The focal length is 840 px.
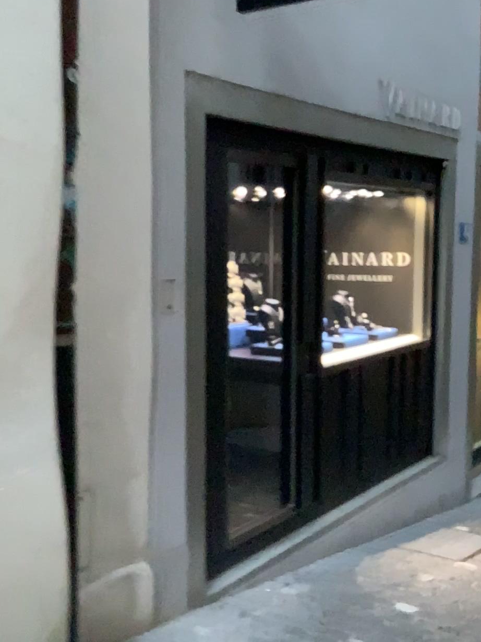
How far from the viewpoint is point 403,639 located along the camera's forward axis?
3.49 metres

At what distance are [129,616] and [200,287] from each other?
4.46 ft

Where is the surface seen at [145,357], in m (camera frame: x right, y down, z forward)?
(-0.37, 0.14, 3.24)

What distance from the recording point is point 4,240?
2275mm

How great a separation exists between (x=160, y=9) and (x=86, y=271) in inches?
43.5

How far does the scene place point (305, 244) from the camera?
14.7 ft

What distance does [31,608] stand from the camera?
2493 millimetres

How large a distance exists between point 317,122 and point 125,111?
4.97ft

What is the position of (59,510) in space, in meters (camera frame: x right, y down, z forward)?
(-0.56, 0.59, 2.58)

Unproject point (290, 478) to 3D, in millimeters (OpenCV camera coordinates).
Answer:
(264, 845, 4506)

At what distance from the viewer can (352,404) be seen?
5.00 meters

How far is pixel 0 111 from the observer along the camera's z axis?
222 cm

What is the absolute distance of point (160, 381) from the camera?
337 cm

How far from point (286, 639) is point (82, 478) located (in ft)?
3.53

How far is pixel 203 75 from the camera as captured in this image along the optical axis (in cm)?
350

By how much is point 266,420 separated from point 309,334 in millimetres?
703

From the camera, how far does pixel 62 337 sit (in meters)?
2.60
